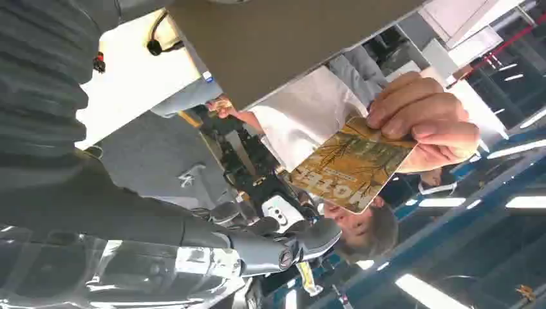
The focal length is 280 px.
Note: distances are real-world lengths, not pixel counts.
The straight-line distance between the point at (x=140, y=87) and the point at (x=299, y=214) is one hundred sixty-four centimetres.
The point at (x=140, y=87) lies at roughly fifty-two centimetres from the camera.
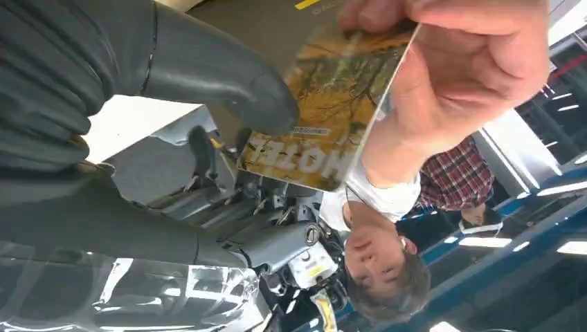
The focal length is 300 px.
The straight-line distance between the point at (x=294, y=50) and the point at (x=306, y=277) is one hundred eighty-four centimetres.
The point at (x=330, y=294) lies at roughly two hundred one centimetres from the camera.
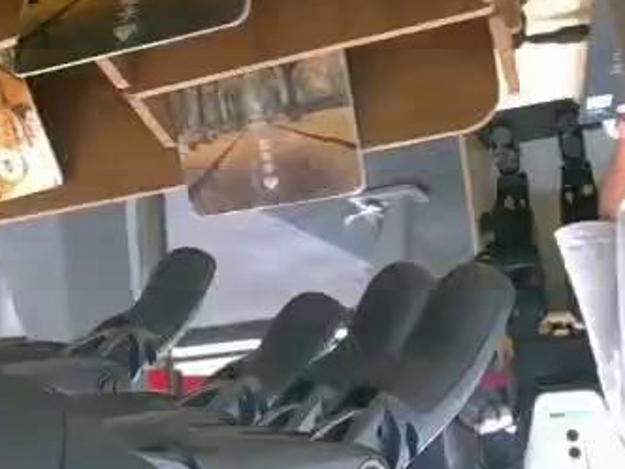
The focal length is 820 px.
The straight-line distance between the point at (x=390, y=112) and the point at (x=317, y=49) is three centimetres.
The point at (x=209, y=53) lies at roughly twenty-two centimetres from the camera.
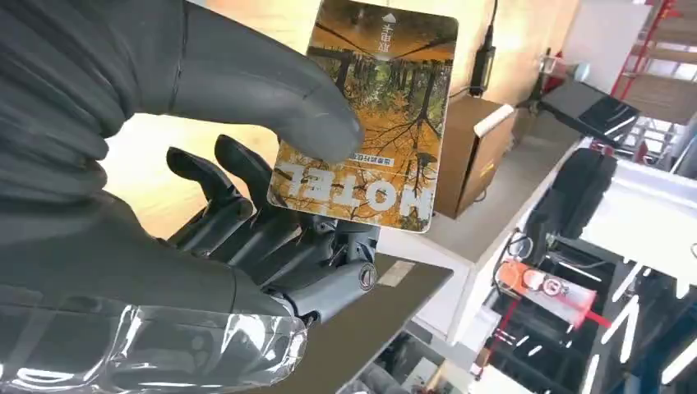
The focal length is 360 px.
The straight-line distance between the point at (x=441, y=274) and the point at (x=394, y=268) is seven centimetres.
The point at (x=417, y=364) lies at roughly two hundred ninety-three centimetres from the camera.
